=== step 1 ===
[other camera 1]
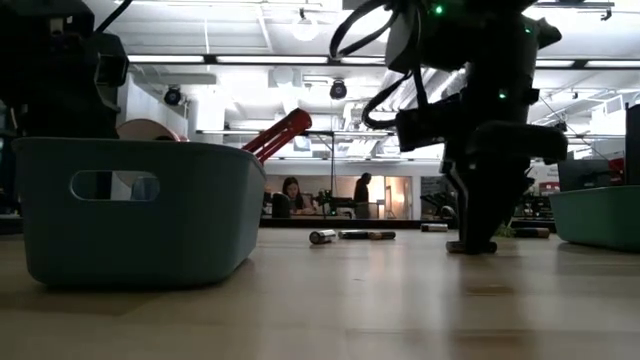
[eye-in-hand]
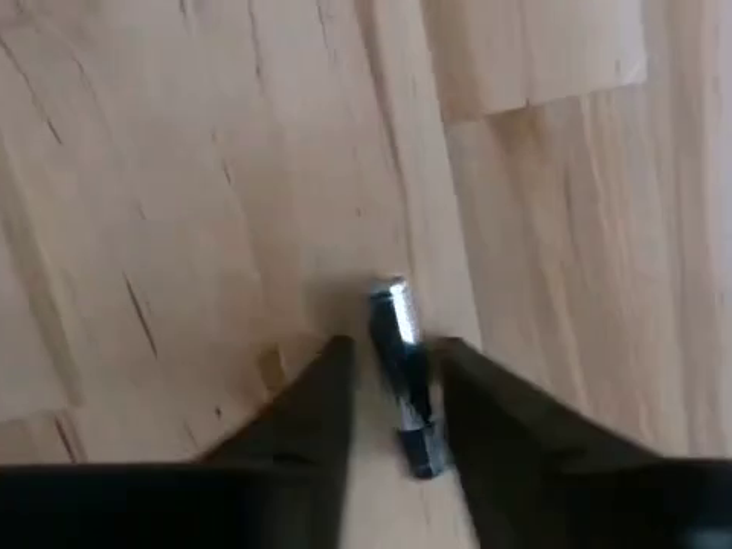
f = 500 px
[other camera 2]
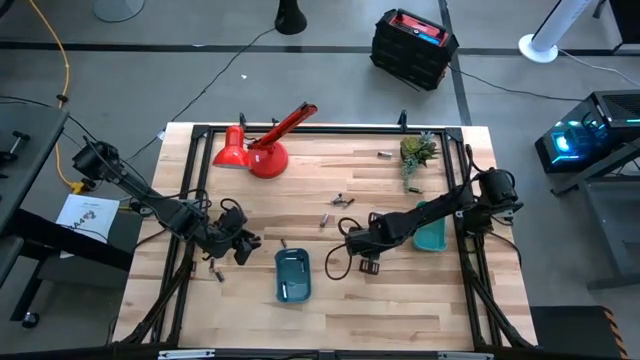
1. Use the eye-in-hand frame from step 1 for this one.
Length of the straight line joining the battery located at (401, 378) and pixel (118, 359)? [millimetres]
54
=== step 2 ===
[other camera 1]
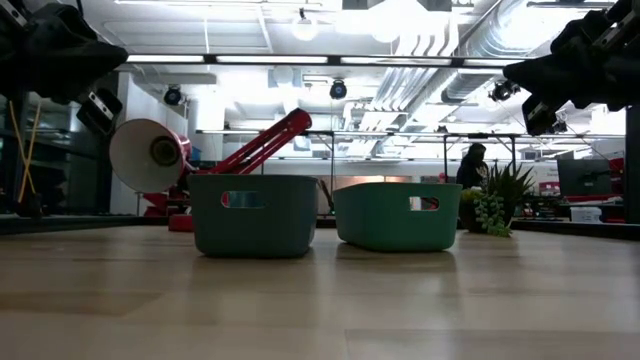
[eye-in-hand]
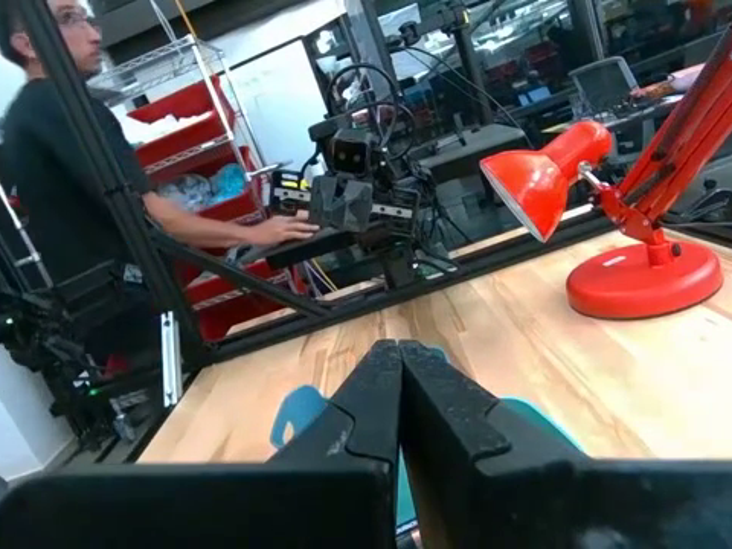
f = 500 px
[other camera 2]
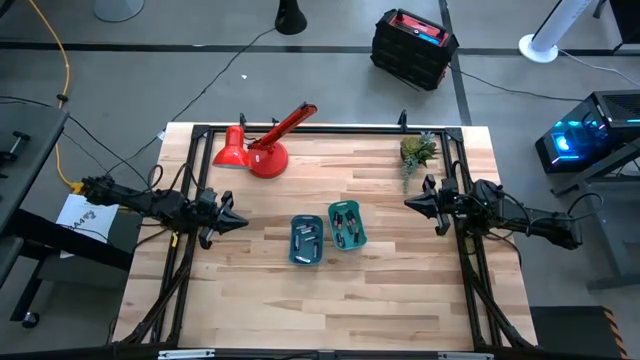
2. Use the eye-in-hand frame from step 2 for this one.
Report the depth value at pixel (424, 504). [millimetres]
81
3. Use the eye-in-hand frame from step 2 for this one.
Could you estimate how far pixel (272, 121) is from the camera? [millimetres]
2899
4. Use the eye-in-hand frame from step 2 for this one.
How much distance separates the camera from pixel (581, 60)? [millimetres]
3257
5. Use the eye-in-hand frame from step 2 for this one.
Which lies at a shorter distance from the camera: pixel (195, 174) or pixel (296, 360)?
pixel (296, 360)
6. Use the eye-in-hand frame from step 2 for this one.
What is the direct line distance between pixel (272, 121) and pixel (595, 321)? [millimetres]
2686
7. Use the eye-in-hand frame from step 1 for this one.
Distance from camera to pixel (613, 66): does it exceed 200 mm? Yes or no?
No
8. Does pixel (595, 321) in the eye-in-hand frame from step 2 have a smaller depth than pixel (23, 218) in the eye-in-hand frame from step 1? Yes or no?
No
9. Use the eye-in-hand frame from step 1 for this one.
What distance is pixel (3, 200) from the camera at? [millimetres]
84
